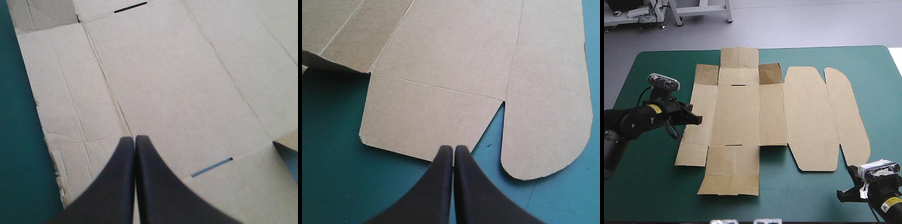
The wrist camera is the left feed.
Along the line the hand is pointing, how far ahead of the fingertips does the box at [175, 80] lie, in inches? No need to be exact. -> 10 inches
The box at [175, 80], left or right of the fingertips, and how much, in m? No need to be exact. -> 0.07 meters to the right
